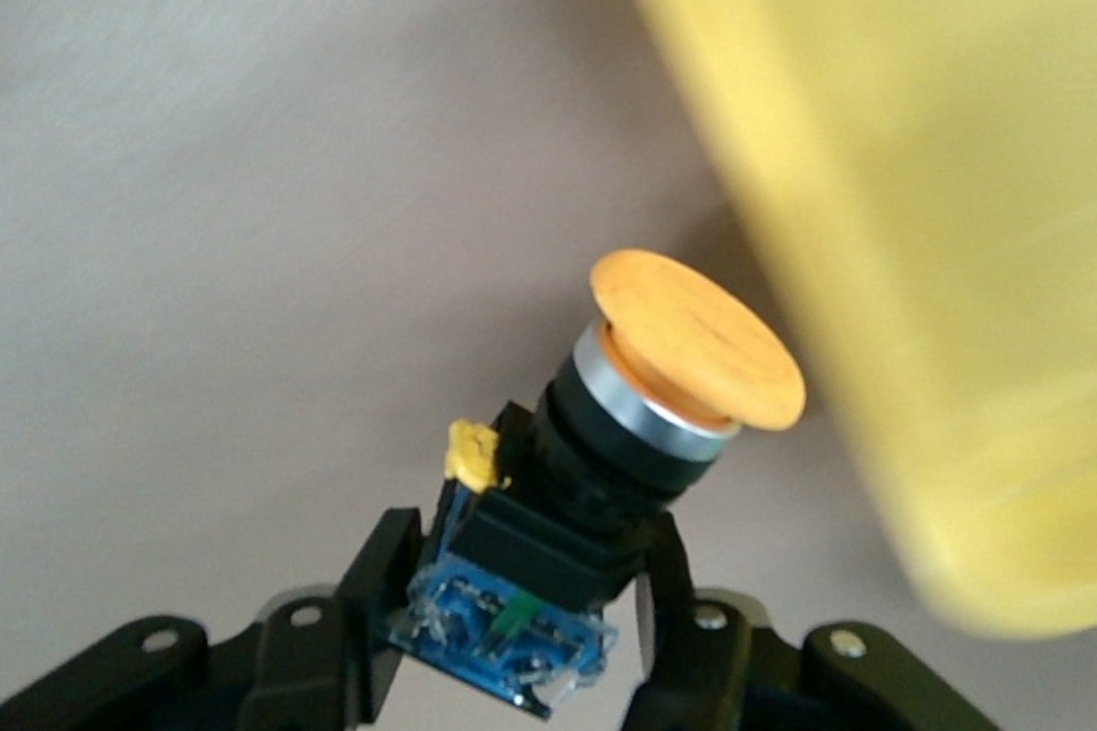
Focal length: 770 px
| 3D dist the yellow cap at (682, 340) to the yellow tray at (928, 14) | 10.7 cm |
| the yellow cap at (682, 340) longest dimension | 3.9 cm |
